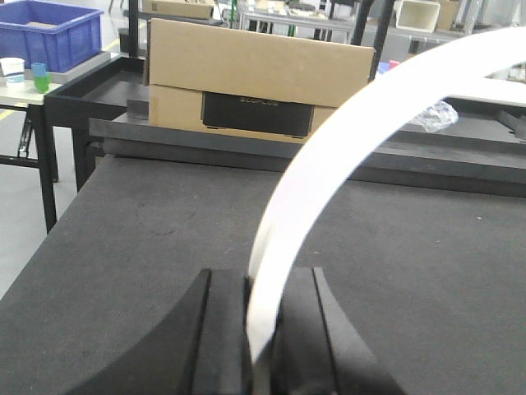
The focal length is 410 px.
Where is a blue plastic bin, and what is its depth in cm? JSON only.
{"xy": [61, 45], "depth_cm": 138.6}
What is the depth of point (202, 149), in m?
0.920
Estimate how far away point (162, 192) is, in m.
0.811
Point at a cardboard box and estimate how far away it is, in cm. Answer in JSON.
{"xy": [225, 81], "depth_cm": 87.9}
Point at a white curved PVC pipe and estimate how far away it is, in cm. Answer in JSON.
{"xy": [379, 110], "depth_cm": 8.8}
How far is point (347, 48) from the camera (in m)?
0.862
